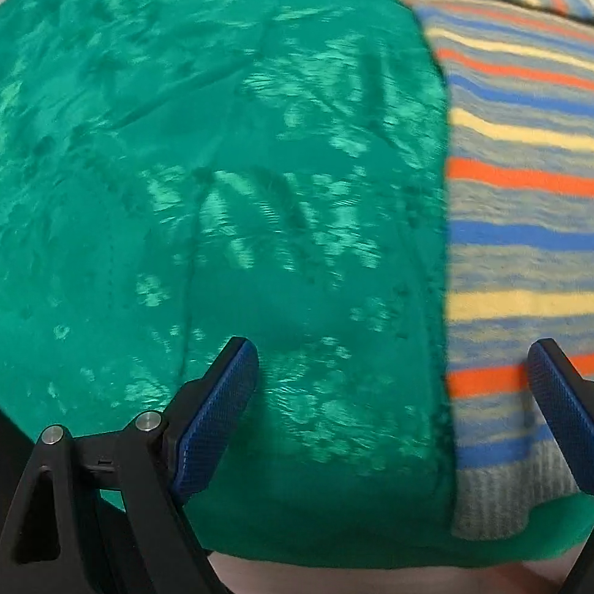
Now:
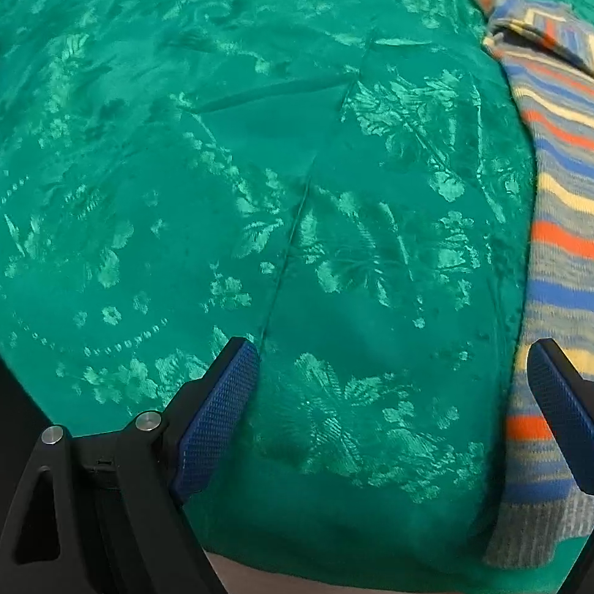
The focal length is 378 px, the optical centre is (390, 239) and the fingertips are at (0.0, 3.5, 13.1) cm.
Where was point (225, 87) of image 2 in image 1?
[136, 98]
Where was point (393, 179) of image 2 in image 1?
[295, 147]
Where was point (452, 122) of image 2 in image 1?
[356, 78]
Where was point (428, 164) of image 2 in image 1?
[332, 125]
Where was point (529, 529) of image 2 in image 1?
[488, 496]
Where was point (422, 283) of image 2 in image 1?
[329, 245]
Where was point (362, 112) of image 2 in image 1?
[261, 90]
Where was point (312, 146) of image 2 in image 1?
[215, 134]
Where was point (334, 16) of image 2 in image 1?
[242, 4]
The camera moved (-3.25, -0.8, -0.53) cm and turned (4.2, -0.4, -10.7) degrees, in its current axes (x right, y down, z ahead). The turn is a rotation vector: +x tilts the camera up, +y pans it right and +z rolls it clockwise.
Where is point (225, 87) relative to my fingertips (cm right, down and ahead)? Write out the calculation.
In image 1: (136, 98)
Lens distortion: too large to triangulate
Depth ~ 16.4 cm
Right of the camera ~ -8.2 cm
Down from the camera ~ -7.5 cm
Offset = (right, down, depth) - fingertips = (-8.2, -7.5, 16.4) - (0.0, 3.5, 13.1) = (-8.2, -11.0, 3.3) cm
Is that point where the fingertips would close? no
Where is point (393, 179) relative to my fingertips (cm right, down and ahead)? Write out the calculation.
In image 1: (295, 147)
Lens distortion: small
Corrected for the turn = (295, 147) rotated by (-4.2, 0.4, 10.7) degrees = (315, 160)
Shift in x = 315 - 393 = -78 px
Pixels from centre = 315 - 390 = -75 px
Depth = (focal length * move right - pixels from centre * move ahead) / shift = (378 * (-3.25) - (-75) * (-0.53)) / (-78) = (-1228.5 - 39.75) / (-78) = -1268.25 / (-78) = 16.3 cm
Right of the camera = (x - centre x) * depth / focal length = (393 - 390) * 16.3 / 378 = 0.1 cm
Down from the camera = (y - centre y) * depth / focal length = (179 - 239) * 16.3 / 378 = -2.6 cm
Offset = (right, down, depth) - fingertips = (0.1, -2.6, 16.3) - (0.0, 3.5, 13.1) = (0.1, -6.1, 3.2) cm
Is that point where the fingertips would close? no
